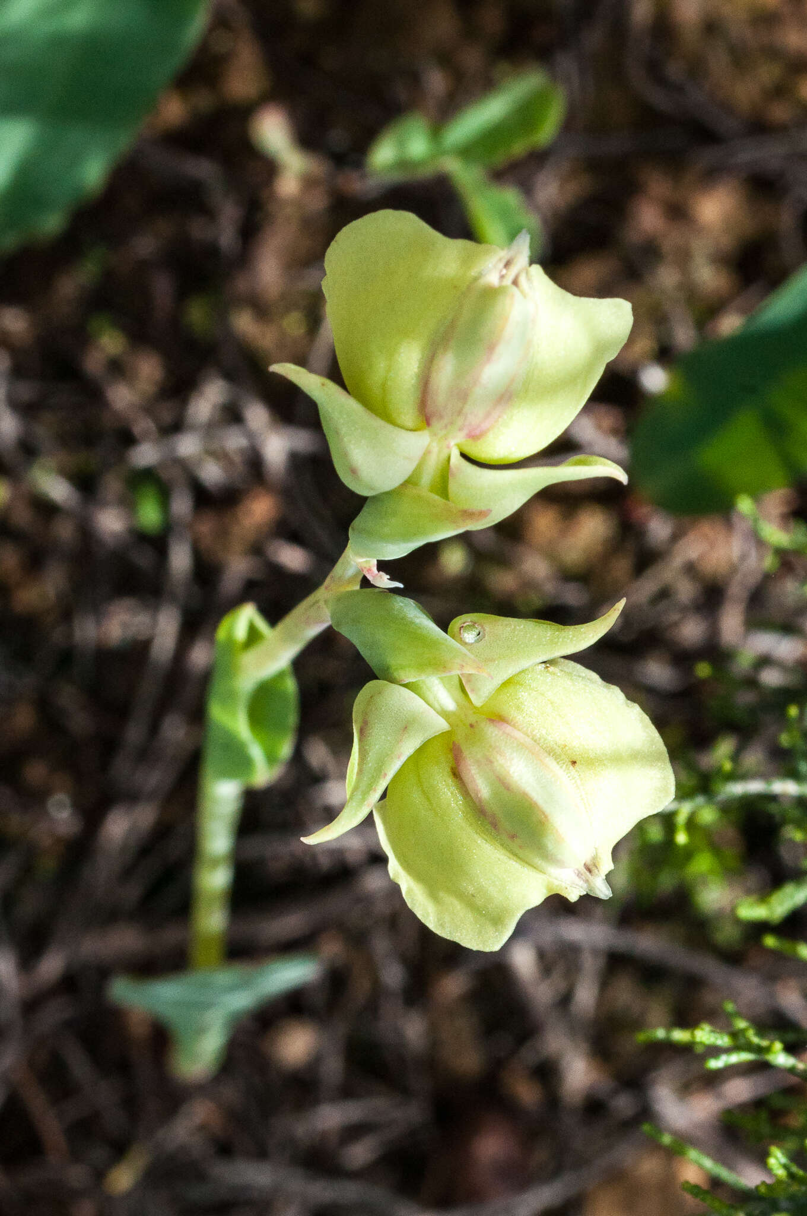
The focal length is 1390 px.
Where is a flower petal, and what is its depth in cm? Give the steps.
Location: (452, 856)
Endpoints: (399, 771), (506, 939)
Apparent size = sqrt((506 - 399)^2 + (939 - 771)^2) = 199 px
True size ≈ 1.0 cm
Distance = focal length * true size / apparent size = 1390 * 1.0 / 199 = 7.0 cm
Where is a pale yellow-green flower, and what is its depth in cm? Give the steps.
Location: (492, 763)
Endpoints: (372, 591), (601, 898)
Apparent size = sqrt((601 - 372)^2 + (898 - 591)^2) = 383 px
True size ≈ 2.0 cm
Distance = focal length * true size / apparent size = 1390 * 2.0 / 383 = 7.3 cm
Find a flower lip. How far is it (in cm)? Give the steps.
Location: (526, 801)
Endpoints: (461, 716), (604, 896)
Apparent size = sqrt((604 - 461)^2 + (896 - 716)^2) = 230 px
True size ≈ 1.2 cm
Distance = focal length * true size / apparent size = 1390 * 1.2 / 230 = 7.3 cm
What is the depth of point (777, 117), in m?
0.132
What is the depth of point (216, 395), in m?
0.128
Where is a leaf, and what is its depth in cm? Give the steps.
Location: (209, 1006)
Endpoints: (114, 1003), (318, 969)
Apparent size = sqrt((318 - 114)^2 + (1003 - 969)^2) = 207 px
True size ≈ 1.5 cm
Distance = focal length * true size / apparent size = 1390 * 1.5 / 207 = 10.1 cm
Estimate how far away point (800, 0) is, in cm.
13.0
